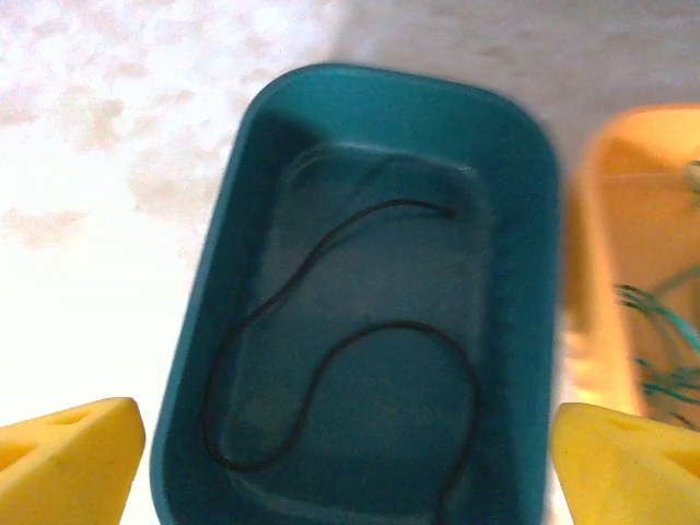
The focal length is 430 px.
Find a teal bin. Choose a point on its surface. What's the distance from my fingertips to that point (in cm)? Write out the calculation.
Where the fingertips would meet: at (346, 423), depth ≈ 9.4 cm
Teal bin: at (361, 374), depth ≈ 24.5 cm
Ahead = object depth − fingertip depth = 24.5 − 9.4 = 15.1 cm
Right of the fingertips ≈ 1.0 cm
Down from the fingertips ≈ 2.7 cm
Distance = √(ahead² + right² + down²) = √(15.1² + 1.0² + 2.7²) = 15.4 cm
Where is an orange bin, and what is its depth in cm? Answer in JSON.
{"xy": [632, 221], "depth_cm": 27.4}
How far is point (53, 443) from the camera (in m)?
0.071
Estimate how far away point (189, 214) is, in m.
0.269
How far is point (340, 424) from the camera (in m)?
0.238
